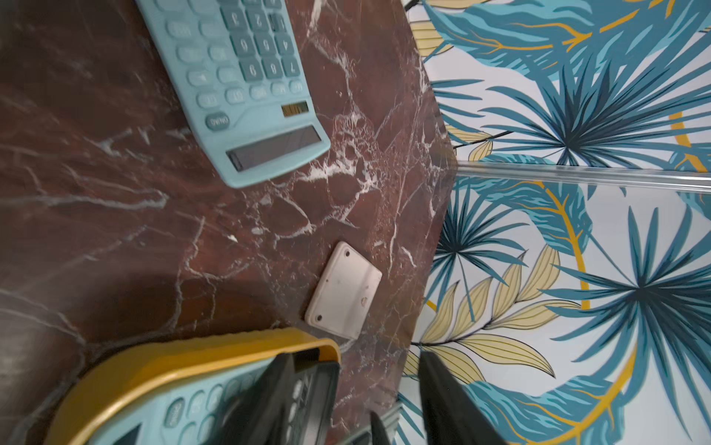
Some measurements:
Operator: How much should the claw move across and up or down to aim at the calculator at (226, 45)?
Robot: left: 10.1 centimetres, up: 11.6 centimetres
Operator: After going 27 centimetres forward, am I still short of the calculator at (226, 45)? Return a boolean.
Robot: false
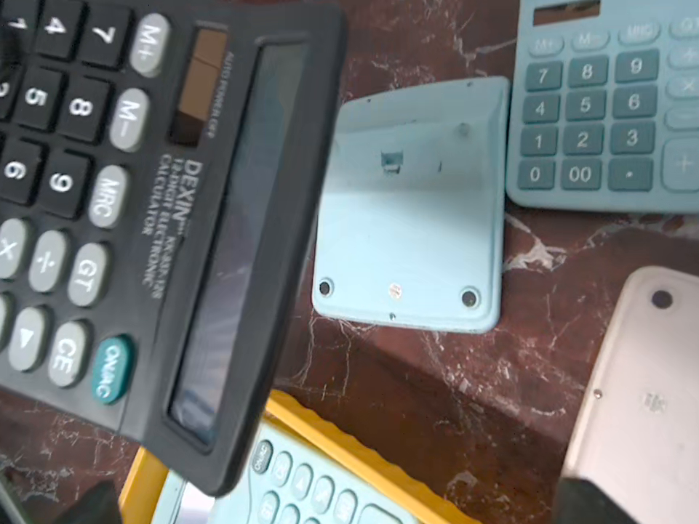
Operator: How much should the claw move across and up or down to aim at the topmost light blue calculator at (655, 79)?
Robot: right: 15.4 centimetres, up: 4.1 centimetres
Operator: After going 2 centimetres forward, am I still short of the black calculator at (97, 224)? Return a boolean.
Robot: true
